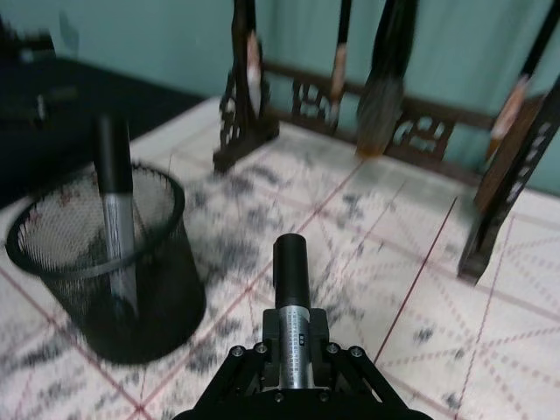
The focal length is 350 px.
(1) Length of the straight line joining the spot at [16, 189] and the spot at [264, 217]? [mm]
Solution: About 232 mm
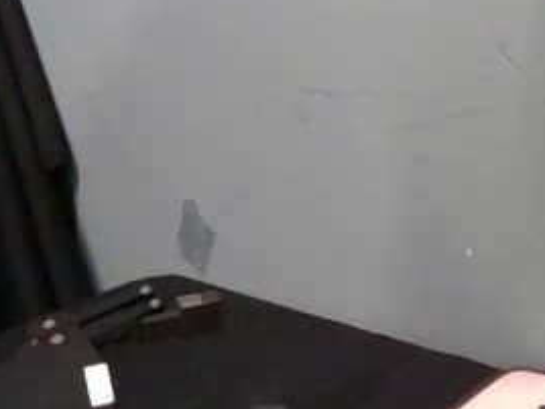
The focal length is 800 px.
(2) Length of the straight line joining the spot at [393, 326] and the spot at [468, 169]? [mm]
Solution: About 151 mm
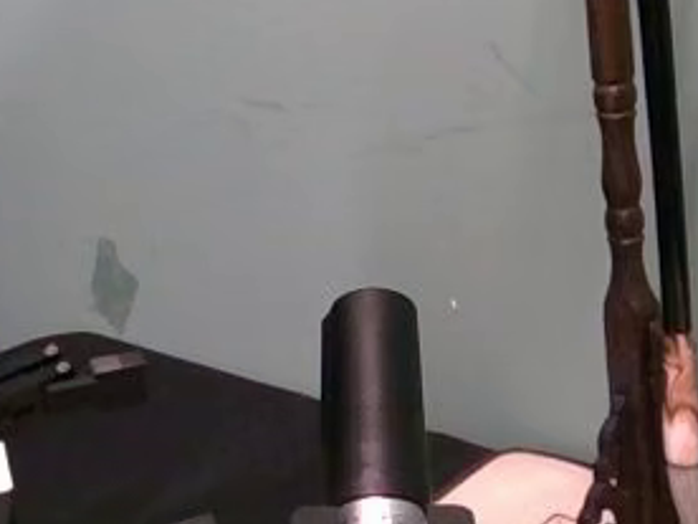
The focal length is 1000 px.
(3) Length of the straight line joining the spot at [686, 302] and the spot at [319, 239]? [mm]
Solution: About 307 mm
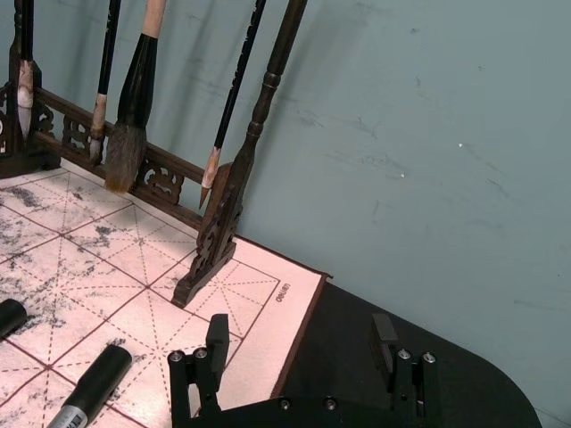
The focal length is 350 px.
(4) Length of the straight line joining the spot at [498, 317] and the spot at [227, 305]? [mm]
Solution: About 307 mm
